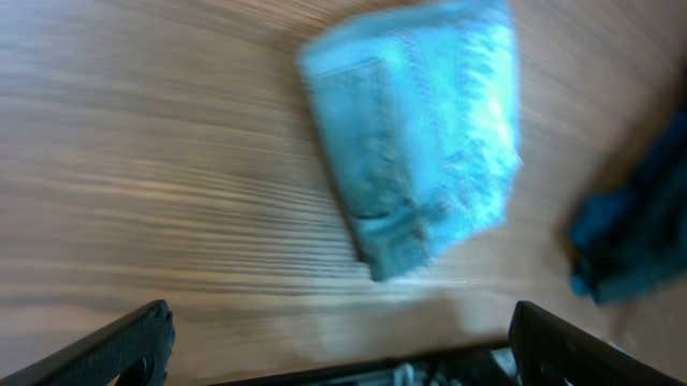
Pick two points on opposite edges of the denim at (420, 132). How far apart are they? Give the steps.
True size: about 18.7 cm
Endpoints: (328, 160), (518, 104)
Size in the image = sqrt((518 - 328)^2 + (160 - 104)^2) = 198 px
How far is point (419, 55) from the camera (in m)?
0.257
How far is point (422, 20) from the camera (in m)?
0.277
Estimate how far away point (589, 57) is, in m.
0.416
